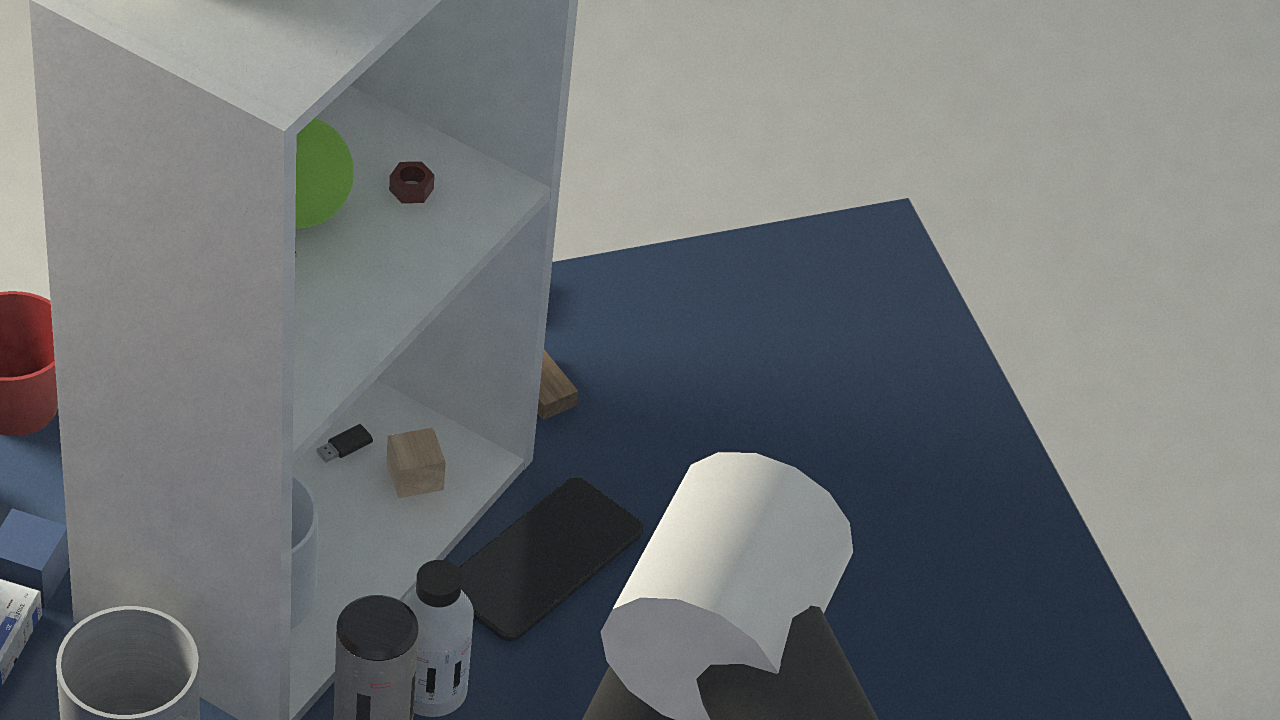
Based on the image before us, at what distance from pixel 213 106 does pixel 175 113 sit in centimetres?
3.4

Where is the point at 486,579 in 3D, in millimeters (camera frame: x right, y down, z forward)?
(-109, 156, 2210)

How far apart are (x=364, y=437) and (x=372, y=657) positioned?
0.304 metres

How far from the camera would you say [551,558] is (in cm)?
222.8

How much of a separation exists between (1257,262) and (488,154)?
155.8 cm

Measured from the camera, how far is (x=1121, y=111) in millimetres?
3586

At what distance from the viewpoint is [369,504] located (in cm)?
224.2

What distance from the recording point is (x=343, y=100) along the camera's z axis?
6.946 ft

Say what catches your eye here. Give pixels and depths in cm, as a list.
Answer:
- USB stick (345, 443): 226.8 cm
- phone (546, 557): 222.8 cm

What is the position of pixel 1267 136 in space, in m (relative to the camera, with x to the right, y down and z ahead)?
(0.720, -0.257, 3.580)

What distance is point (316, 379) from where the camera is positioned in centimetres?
194.5

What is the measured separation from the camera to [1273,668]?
10.029 ft

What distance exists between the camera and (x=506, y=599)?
2.199m

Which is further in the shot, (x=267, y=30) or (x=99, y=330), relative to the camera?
(x=99, y=330)

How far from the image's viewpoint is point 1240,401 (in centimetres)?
329.5

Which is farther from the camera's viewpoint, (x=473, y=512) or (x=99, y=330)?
(x=473, y=512)

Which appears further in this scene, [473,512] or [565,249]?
[565,249]

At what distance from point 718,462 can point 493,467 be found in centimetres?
65.2
